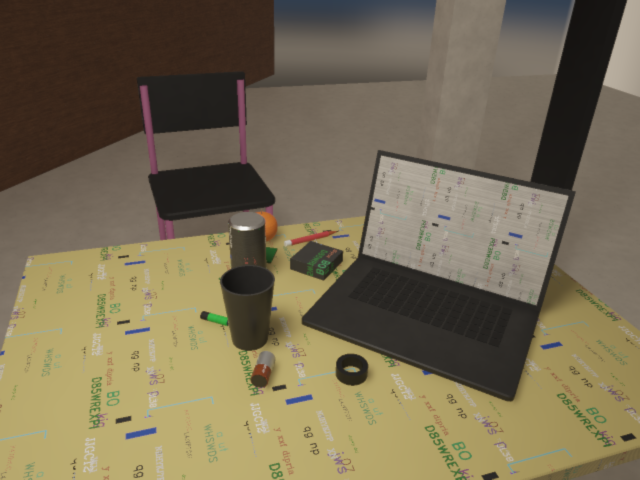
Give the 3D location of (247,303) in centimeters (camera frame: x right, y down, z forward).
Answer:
(-10.5, 9.2, 77.8)

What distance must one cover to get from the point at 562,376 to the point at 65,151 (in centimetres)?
339.1

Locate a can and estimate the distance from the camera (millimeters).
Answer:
[247, 239], 938 millimeters

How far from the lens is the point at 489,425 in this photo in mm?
724

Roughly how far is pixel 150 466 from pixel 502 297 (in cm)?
63.5

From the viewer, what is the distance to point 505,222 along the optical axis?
929 mm

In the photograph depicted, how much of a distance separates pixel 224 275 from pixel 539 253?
529 millimetres

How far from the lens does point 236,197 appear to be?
205.6 centimetres

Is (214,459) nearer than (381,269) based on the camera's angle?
Yes

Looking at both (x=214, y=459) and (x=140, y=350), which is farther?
(x=140, y=350)

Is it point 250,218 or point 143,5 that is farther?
point 143,5

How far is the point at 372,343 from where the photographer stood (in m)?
0.843

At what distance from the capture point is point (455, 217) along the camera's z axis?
966mm

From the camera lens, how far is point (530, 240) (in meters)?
0.915

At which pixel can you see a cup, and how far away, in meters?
(248, 308), 0.784 meters

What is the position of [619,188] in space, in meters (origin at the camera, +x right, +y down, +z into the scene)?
(1.904, -0.327, 3.409)

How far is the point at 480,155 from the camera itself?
3.844m

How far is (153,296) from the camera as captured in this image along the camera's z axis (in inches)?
37.44

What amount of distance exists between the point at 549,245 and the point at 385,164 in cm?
32.1
